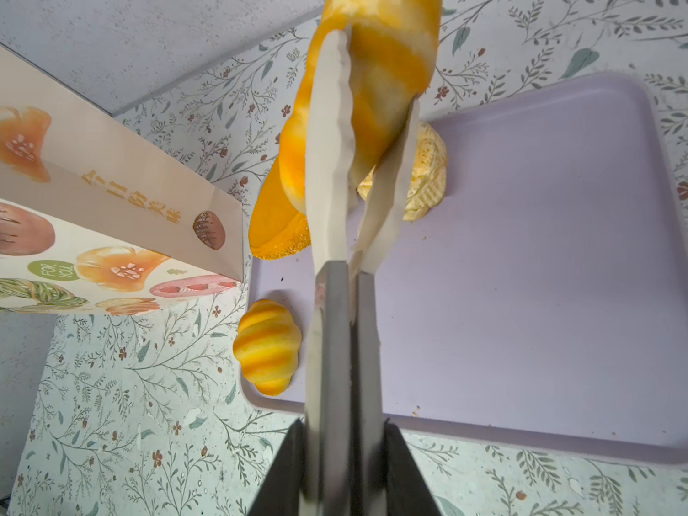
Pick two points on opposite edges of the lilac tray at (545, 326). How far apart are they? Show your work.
Actual span ≈ 27.3 cm
Opposite edges: (481, 106), (567, 451)
Span in pixels = √((567 − 481)² + (451 − 106)²) = 356 px
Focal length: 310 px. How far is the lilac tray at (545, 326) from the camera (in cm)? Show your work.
Distance from the camera = focal length × actual span ÷ span in pixels = 310 × 27.3 ÷ 356 = 23.8 cm
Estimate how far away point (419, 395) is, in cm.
26.2
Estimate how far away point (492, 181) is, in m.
0.276
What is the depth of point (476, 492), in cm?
23.2
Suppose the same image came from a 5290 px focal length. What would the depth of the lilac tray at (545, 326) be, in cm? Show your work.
Distance from the camera = focal length × actual span ÷ span in pixels = 5290 × 27.3 ÷ 356 = 405.7 cm
